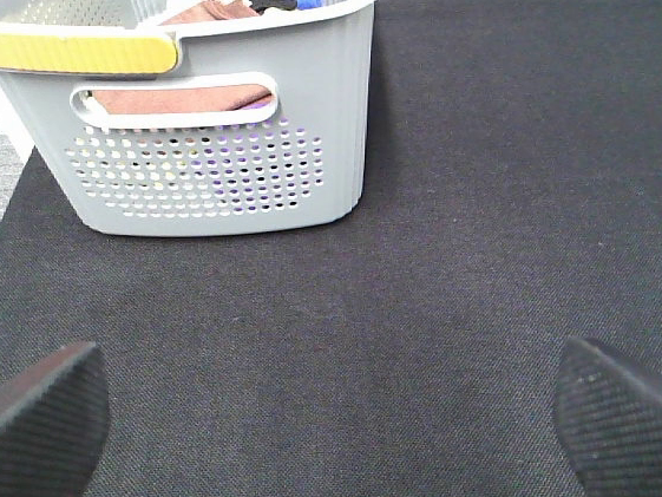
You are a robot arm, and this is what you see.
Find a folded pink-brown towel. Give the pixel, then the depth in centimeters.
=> (181, 98), 34cm
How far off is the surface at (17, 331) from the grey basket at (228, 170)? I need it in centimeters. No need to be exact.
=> 18cm
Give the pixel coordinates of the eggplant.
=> I can't find the eggplant in this picture.
